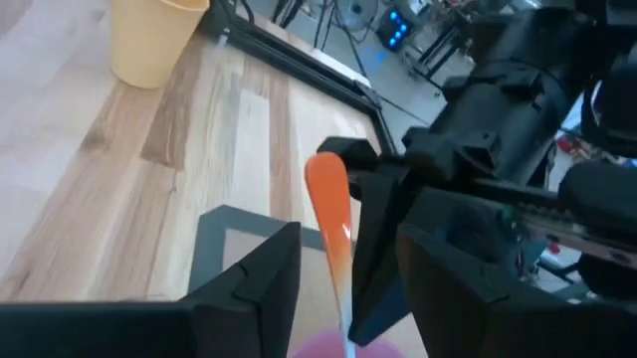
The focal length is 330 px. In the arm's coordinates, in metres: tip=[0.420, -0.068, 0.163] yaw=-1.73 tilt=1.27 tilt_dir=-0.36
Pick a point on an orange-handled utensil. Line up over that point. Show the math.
Orange-handled utensil: pixel (325, 174)
Spot straight below the gripper: below the picture
Offset right in the picture ≈ -0.014 m
Offset up in the picture ≈ 0.017 m
Picture right, in the arm's axes = (cos(yaw), sin(yaw)) = (cos(-1.73), sin(-1.73)) = (-0.159, -0.987)
Picture up, in the arm's axes = (-sin(yaw), cos(yaw)) = (0.987, -0.159)
Move = offset right * picture right + offset up * picture up = -0.014 * (-0.159, -0.987) + 0.017 * (0.987, -0.159) = (0.019, 0.011) m
New position = tip + move = (0.420, -0.068) + (0.019, 0.011) = (0.439, -0.057) m
Length of the move = sqrt(0.019^2 + 0.011^2) = 0.022 m
Lined up before moving (within 0.02 m)? 0.022 >= 0.02, so no
